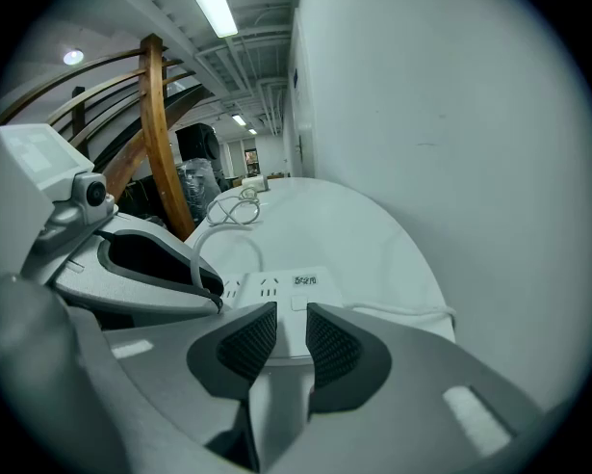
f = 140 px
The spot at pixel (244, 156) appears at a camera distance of 353.8 cm.
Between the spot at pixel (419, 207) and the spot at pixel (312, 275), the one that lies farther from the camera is the spot at pixel (419, 207).
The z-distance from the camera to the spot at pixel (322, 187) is 59.8 cm.
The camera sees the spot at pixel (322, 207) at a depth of 39.9 cm.
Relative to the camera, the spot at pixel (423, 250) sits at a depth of 24.6 cm.
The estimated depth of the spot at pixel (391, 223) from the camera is 28.9 cm.
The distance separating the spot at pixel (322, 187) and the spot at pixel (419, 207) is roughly 40.9 cm.
